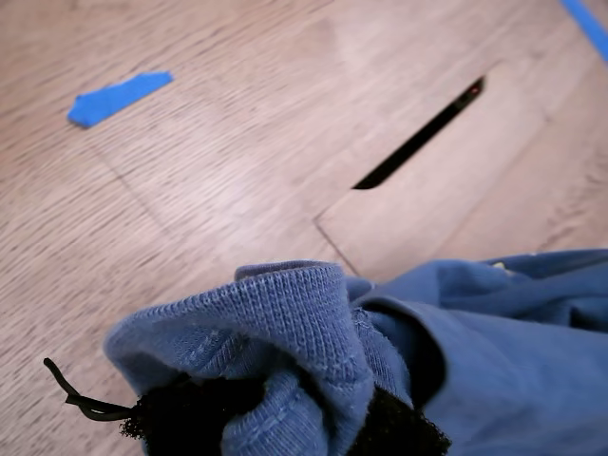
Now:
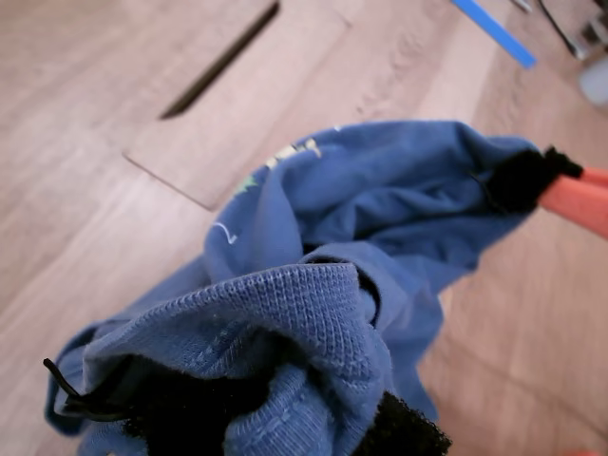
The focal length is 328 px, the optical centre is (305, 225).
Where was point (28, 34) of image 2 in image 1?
[251, 67]
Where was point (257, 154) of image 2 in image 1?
[442, 249]
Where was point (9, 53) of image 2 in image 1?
[230, 83]
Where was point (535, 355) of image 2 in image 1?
out of view
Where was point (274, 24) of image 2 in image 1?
[476, 101]
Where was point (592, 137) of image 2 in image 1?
out of view
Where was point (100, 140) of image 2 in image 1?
[296, 199]
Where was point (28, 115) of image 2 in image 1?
[236, 157]
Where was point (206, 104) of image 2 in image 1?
[401, 179]
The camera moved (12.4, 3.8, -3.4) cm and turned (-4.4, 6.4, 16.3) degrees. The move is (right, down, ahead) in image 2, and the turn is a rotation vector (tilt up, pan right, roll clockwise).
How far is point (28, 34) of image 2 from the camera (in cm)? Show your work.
Match in image 1: (251, 67)
Lens distortion: small
With the camera's turn undone = (251, 67) rotated by (4.4, -6.4, -16.3) degrees = (160, 58)
Parallax in x = 160 − 28 = 132 px
Pixels from centre = 160 − 305 = -145 px
Depth = (focal length × move right − pixels from centre × move ahead) / parallax = (328 × 12.4 − (-145) × (-3.4)) / 132 = (4067.2 − 493) / 132 = 3574.2 / 132 = 27.1 cm
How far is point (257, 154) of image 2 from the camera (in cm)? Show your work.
Match in image 1: (442, 249)
Lens distortion: small
With the camera's turn undone = (442, 249) rotated by (4.4, -6.4, -16.3) degrees = (399, 191)
Parallax in x = 399 − 257 = 142 px
Pixels from centre = 399 − 305 = 94 px
Depth = (focal length × move right − pixels from centre × move ahead) / parallax = (328 × 12.4 − 94 × (-3.4)) / 142 = (4067.2 − (-319.6)) / 142 = 4386.8 / 142 = 30.9 cm
